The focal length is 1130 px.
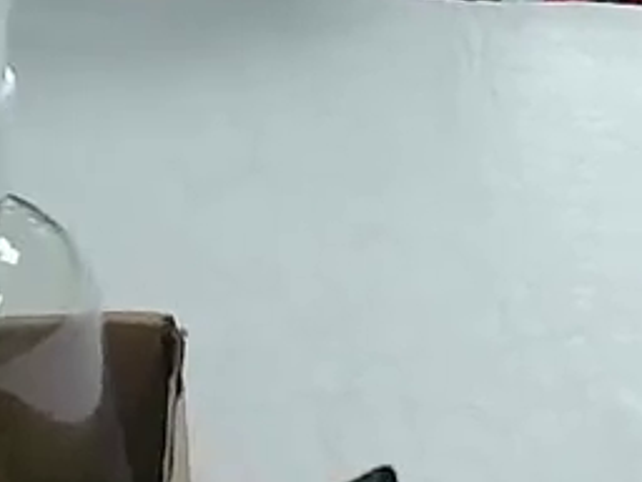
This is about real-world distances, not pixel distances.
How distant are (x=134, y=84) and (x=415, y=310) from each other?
0.153 m

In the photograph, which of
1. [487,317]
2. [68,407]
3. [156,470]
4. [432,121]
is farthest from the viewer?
[432,121]

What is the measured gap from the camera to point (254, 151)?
1.291 feet

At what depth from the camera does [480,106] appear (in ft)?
1.400

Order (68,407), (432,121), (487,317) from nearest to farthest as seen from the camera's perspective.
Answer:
(68,407)
(487,317)
(432,121)

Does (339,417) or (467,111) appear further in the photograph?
(467,111)

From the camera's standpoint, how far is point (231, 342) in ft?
1.030

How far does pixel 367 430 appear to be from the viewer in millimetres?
287

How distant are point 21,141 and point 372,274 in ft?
0.424

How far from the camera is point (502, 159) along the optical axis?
39.8 centimetres

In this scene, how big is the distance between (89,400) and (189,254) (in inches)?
5.96

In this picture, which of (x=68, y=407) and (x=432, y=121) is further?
(x=432, y=121)

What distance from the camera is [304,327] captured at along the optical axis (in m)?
0.320

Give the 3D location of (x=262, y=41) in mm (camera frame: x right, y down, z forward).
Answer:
(-22, -76, 455)

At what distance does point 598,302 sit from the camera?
1.098 feet

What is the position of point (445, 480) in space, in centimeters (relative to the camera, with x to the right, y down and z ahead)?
(3.0, 5.9, 27.3)

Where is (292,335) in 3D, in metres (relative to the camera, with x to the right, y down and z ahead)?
(-0.008, 0.026, 0.318)

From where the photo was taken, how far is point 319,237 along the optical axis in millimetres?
356

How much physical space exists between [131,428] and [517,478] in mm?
98

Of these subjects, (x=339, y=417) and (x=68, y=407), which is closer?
(x=68, y=407)

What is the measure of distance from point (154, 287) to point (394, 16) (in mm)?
193

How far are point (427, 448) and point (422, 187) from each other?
4.81 inches

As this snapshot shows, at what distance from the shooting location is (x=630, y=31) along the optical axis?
1.572ft
